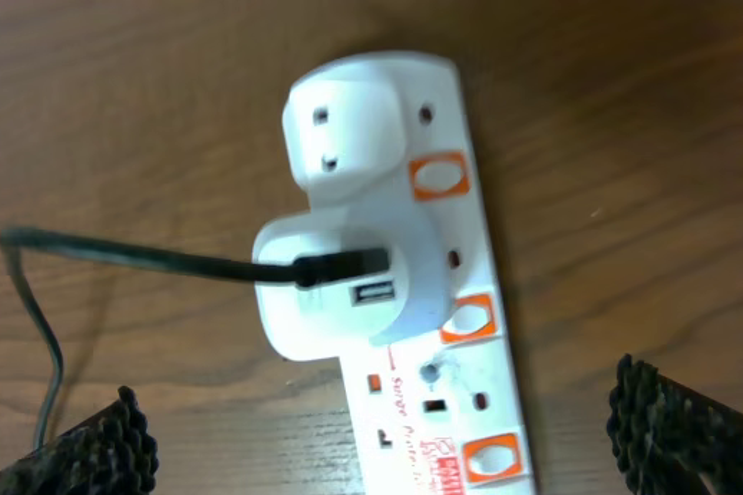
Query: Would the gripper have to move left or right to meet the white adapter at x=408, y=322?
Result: right
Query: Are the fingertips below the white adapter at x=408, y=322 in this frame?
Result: yes
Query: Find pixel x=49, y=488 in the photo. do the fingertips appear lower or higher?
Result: higher
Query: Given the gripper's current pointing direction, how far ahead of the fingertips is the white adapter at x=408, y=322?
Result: about 5.3 cm
